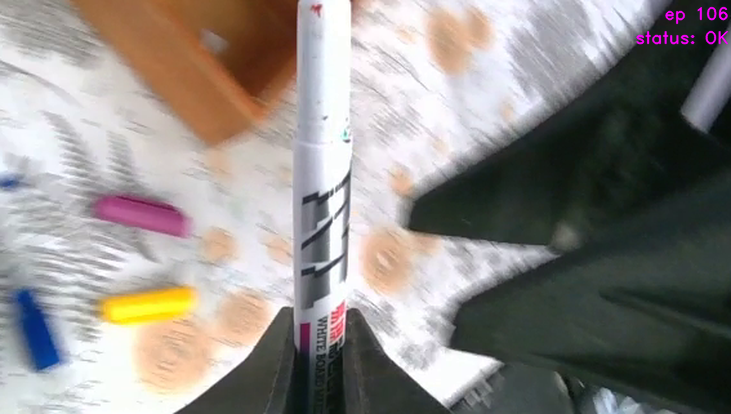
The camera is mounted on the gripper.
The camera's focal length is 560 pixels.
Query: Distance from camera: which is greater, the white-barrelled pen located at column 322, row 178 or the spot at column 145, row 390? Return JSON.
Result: {"answer": "spot at column 145, row 390"}
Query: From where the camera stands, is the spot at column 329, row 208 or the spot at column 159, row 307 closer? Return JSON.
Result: {"answer": "spot at column 329, row 208"}
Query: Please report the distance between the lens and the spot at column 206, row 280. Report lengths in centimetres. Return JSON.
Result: {"answer_cm": 26.8}
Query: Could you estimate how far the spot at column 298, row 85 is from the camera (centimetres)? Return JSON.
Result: {"answer_cm": 8.8}
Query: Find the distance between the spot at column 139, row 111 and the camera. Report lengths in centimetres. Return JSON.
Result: {"answer_cm": 25.7}
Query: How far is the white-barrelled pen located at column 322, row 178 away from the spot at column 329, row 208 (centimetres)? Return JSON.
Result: {"answer_cm": 0.6}
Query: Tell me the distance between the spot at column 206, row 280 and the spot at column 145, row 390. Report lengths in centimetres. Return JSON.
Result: {"answer_cm": 5.9}
